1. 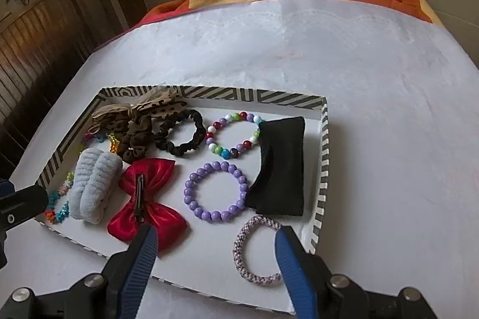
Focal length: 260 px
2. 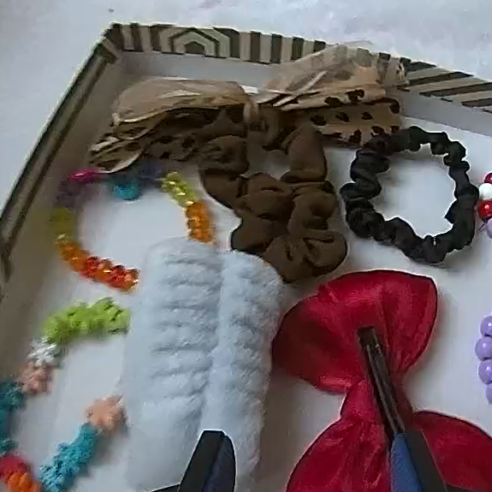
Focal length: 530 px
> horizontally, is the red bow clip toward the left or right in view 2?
right
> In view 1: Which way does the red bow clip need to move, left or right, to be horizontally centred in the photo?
right
